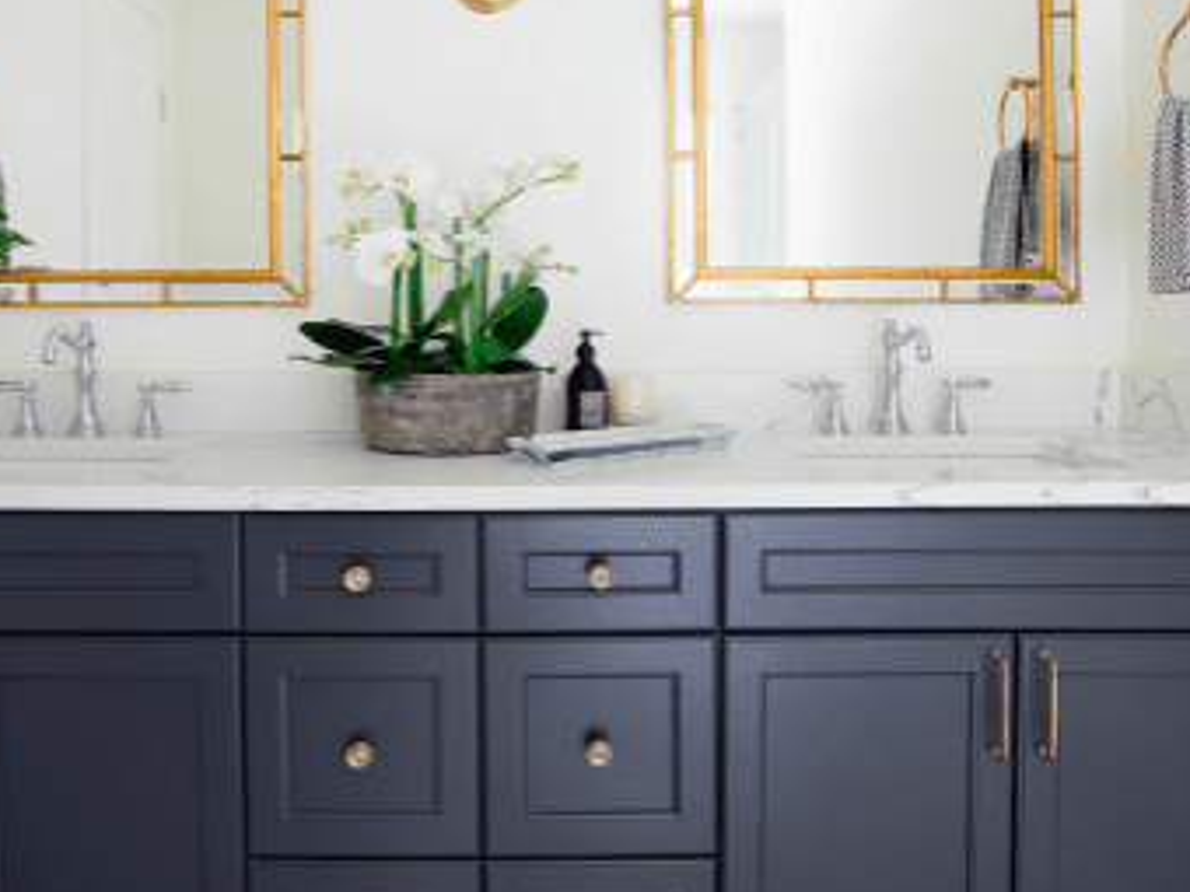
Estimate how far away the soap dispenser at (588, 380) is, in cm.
207.4
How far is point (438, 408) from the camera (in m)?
1.880
